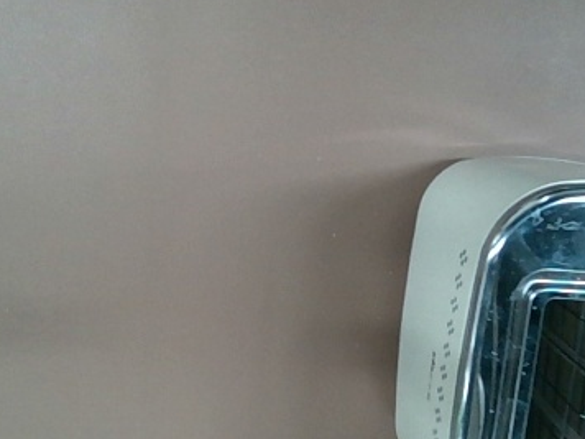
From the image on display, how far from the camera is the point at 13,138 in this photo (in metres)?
0.467

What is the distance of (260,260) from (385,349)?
0.402ft

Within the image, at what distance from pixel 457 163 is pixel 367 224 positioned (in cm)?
8.0

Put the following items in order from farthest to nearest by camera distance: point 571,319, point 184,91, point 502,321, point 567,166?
1. point 184,91
2. point 567,166
3. point 571,319
4. point 502,321

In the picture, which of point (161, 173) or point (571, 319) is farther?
point (161, 173)

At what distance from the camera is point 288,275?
1.603 ft

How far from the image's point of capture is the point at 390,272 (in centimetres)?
49.0

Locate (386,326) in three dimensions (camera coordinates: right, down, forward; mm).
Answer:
(74, 84, 498)

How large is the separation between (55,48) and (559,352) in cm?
38.9

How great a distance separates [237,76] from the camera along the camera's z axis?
0.463 metres

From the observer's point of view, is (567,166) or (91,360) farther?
(91,360)

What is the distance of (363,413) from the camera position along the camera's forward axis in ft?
1.674

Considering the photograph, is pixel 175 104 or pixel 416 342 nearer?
pixel 416 342

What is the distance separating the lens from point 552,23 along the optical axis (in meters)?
0.461

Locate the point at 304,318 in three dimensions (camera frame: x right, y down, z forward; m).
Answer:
(0.009, 0.078, 0.495)

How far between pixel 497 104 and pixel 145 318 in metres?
0.310

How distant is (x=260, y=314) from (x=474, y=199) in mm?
203

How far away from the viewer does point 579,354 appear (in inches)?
13.33

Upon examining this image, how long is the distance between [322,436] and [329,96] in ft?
0.889

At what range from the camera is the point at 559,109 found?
1.546 ft

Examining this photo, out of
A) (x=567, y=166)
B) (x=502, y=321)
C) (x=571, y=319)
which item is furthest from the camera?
(x=567, y=166)

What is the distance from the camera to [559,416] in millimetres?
356

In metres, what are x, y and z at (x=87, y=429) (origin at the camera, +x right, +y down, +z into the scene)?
(-0.168, 0.173, 0.508)
